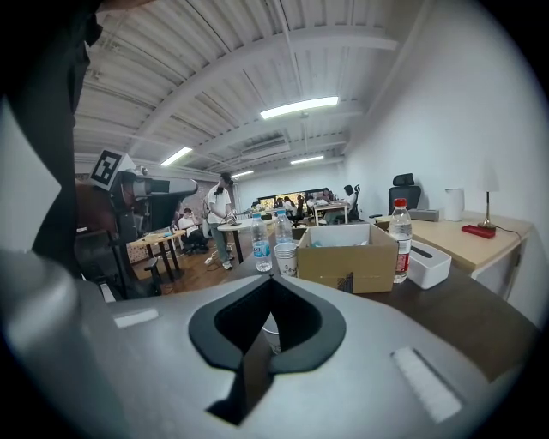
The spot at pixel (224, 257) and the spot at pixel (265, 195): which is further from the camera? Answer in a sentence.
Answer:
In terms of distance to the camera, between the spot at pixel (224, 257) and the spot at pixel (265, 195) the larger belongs to the spot at pixel (265, 195).
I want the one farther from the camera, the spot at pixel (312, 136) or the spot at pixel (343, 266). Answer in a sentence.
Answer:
Comparing how far the spot at pixel (312, 136) and the spot at pixel (343, 266) are from the camera, the farther is the spot at pixel (312, 136).
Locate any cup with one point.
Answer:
(273, 333)
